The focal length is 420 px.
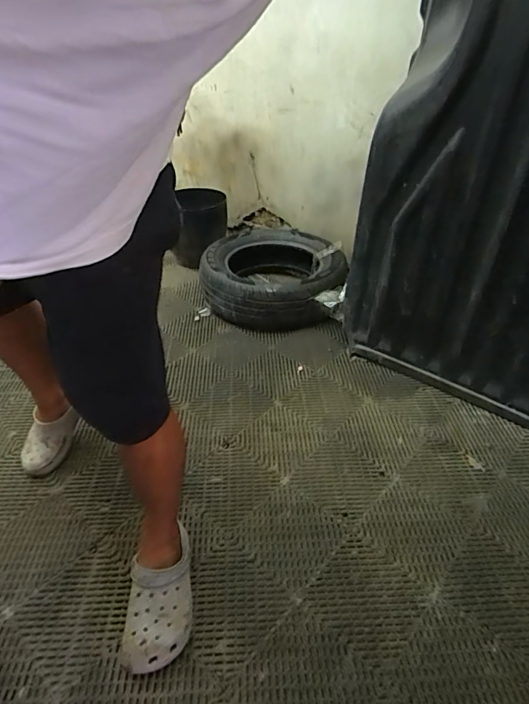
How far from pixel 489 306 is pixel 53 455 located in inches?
47.43

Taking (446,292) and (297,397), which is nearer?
(446,292)

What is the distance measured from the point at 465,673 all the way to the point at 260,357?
3.244ft

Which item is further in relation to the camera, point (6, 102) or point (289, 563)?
point (289, 563)

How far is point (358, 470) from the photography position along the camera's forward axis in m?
1.093

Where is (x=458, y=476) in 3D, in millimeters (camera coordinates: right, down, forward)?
(497, 318, 1082)

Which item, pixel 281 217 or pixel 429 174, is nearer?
pixel 429 174

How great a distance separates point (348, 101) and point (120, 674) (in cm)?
176.3

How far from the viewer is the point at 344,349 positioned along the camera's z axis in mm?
1469

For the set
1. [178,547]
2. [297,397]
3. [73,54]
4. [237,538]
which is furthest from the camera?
[297,397]

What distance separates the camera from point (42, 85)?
15.3 cm

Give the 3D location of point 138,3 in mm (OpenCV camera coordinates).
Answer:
(-40, -111, 135)

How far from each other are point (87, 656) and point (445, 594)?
2.284 feet

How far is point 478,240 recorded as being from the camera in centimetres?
104.7

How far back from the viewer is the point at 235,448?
1152 mm

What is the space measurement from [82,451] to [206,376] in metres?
0.436

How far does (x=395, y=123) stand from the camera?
1053 mm

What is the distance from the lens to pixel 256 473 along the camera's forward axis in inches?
43.18

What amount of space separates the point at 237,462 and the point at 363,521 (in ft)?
1.133

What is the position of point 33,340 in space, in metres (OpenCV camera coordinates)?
(-0.512, -0.027, 0.937)

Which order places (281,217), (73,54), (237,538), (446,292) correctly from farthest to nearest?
(281,217) > (446,292) > (237,538) > (73,54)

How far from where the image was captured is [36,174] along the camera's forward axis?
7.09 inches

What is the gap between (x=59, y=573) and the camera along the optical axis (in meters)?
0.889
